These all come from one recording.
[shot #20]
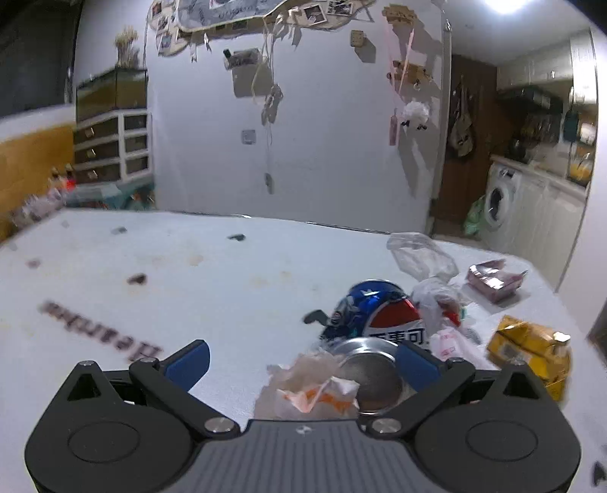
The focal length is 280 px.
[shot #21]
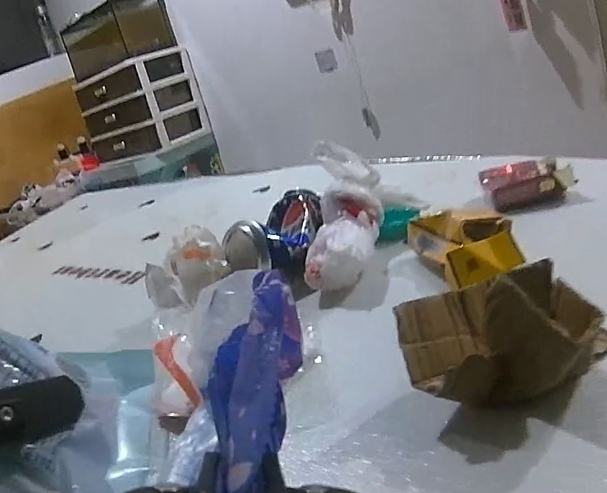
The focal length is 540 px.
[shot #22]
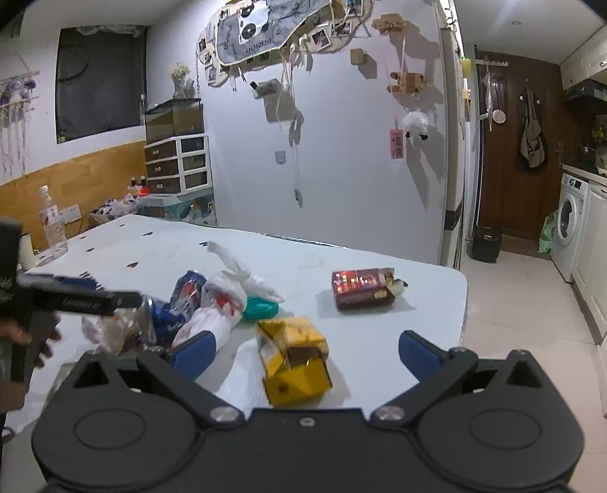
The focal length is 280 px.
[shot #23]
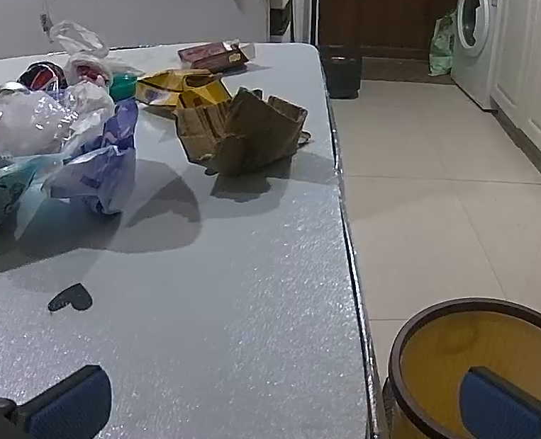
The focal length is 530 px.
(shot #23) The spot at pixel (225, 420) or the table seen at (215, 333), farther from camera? Out of the spot at pixel (225, 420) and the table seen at (215, 333), the one further from the camera is the table seen at (215, 333).
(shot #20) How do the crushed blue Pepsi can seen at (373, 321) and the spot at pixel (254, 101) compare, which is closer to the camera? Of the two, the crushed blue Pepsi can seen at (373, 321) and the spot at pixel (254, 101), the one nearest the camera is the crushed blue Pepsi can seen at (373, 321).
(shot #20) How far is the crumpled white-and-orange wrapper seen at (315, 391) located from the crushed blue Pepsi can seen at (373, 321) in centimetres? Measured point to point, the crumpled white-and-orange wrapper seen at (315, 391) and the crushed blue Pepsi can seen at (373, 321) are 9.1 cm apart.
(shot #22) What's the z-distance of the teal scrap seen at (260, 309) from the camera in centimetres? From the lens, the teal scrap seen at (260, 309) is about 32.9 cm away.
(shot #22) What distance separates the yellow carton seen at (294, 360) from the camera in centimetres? Looking through the camera, the yellow carton seen at (294, 360) is about 22.7 cm away.
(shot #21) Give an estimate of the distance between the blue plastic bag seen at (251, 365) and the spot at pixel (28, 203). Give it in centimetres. The straight-line distance between the blue plastic bag seen at (251, 365) and the spot at pixel (28, 203) is 161.1 cm.
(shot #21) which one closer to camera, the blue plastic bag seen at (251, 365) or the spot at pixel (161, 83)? Comparing how far the blue plastic bag seen at (251, 365) and the spot at pixel (161, 83) are from the camera, the nearer is the blue plastic bag seen at (251, 365).
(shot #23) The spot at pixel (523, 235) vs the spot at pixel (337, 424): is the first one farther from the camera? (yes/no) Yes.
